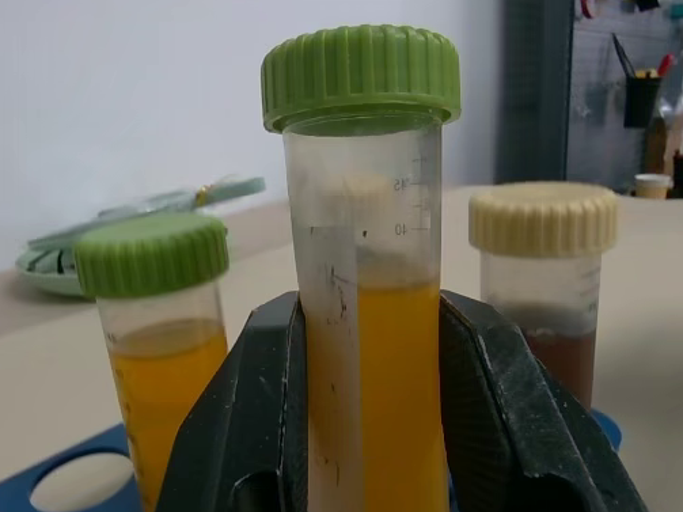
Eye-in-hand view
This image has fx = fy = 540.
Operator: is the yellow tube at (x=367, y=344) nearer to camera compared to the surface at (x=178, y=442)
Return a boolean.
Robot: false
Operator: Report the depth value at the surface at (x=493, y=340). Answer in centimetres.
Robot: 7.6 centimetres
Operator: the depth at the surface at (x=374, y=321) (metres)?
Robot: 0.083 metres
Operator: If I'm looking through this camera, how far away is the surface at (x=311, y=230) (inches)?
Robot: 3.4 inches
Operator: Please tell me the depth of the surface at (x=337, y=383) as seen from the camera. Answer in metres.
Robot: 0.087 metres
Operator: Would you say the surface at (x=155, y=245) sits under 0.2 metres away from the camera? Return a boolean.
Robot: true
